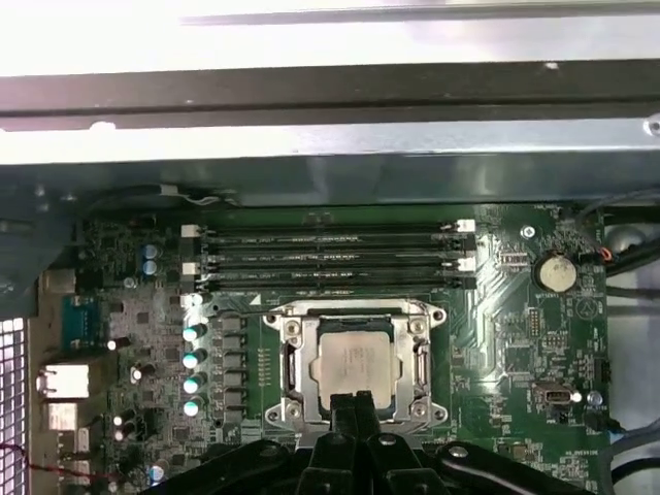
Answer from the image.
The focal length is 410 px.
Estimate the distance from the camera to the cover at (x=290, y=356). Approx. 22.9 centimetres
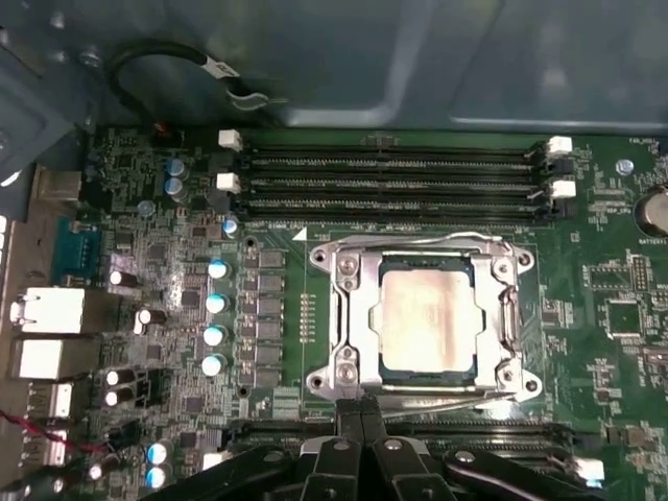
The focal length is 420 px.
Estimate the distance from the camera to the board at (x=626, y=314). Approx. 18.7 centimetres
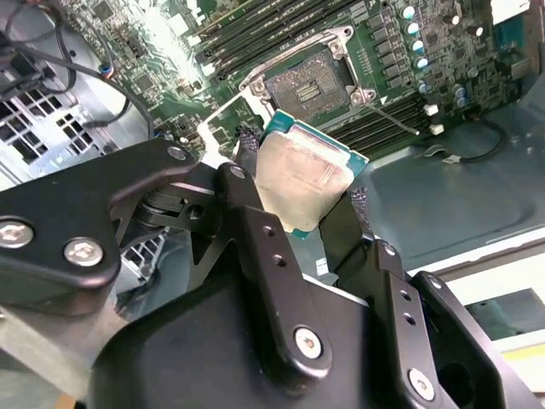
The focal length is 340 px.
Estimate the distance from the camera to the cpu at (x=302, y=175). Approx. 14.3 centimetres
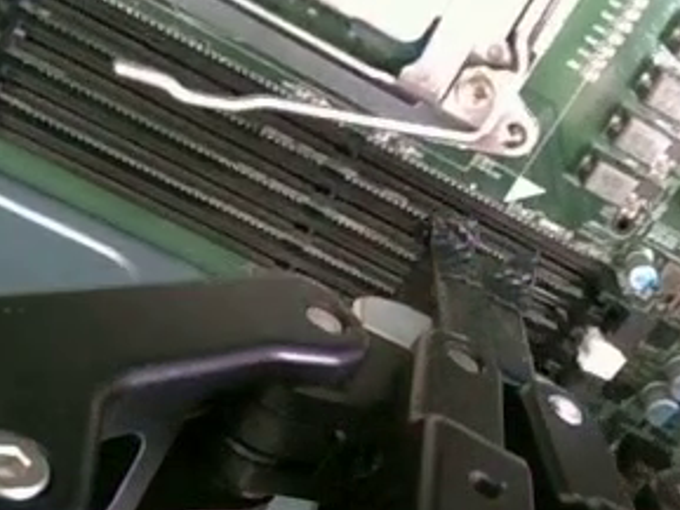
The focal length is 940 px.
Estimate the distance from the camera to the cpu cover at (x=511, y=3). Approx. 17.9 centimetres
